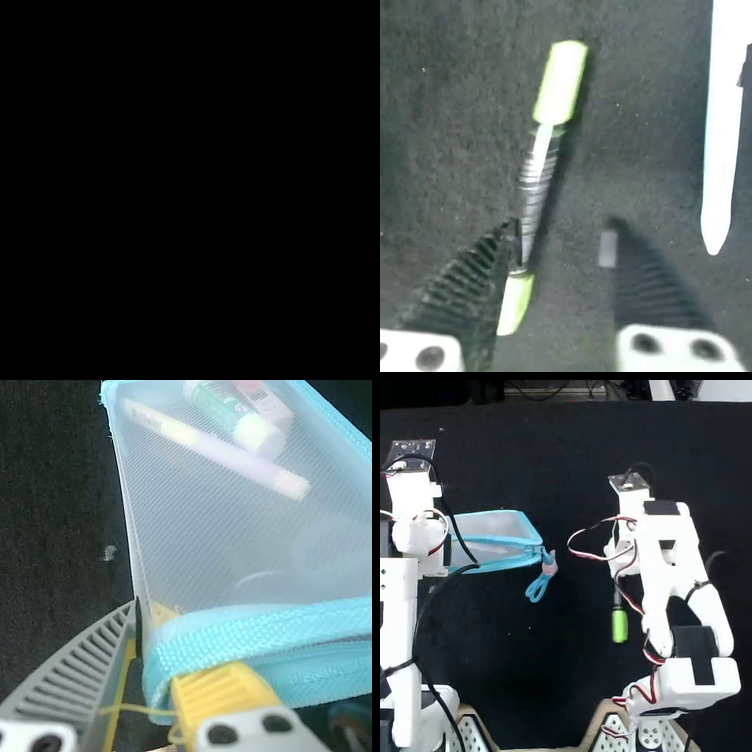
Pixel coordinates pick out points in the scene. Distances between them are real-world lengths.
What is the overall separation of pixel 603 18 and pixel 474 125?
0.205 feet

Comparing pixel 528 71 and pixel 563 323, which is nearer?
pixel 528 71

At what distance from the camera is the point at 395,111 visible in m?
0.137

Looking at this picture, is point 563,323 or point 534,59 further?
point 563,323

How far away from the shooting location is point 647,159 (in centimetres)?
14.3

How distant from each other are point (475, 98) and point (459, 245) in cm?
7.0

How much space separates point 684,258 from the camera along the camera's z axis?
0.539ft

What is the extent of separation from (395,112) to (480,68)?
0.039 meters

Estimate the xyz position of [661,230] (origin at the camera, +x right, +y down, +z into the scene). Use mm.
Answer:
(43, 20, 158)

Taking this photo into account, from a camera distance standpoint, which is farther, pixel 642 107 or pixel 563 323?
pixel 563 323

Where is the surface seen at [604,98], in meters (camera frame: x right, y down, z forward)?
(0.015, -0.033, 0.133)

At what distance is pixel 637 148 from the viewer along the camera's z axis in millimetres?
141

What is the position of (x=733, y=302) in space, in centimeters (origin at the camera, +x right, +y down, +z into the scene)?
(8.3, 5.8, 17.6)

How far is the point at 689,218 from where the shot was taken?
0.154 m

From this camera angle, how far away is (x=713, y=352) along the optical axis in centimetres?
7.4

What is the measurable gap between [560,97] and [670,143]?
1.89 inches

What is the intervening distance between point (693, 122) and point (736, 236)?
0.192 ft

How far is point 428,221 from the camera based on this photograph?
0.159 meters

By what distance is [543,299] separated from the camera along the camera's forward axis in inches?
7.00

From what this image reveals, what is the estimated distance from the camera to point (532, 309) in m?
0.181

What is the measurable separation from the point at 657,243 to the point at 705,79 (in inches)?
2.88
